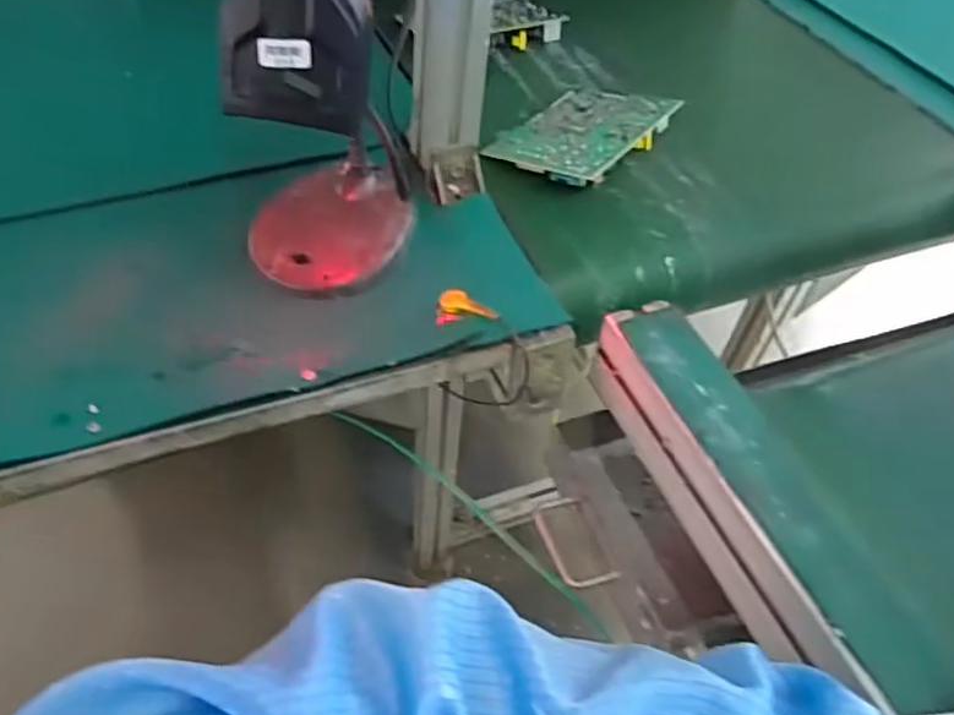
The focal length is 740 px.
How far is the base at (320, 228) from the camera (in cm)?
52.8
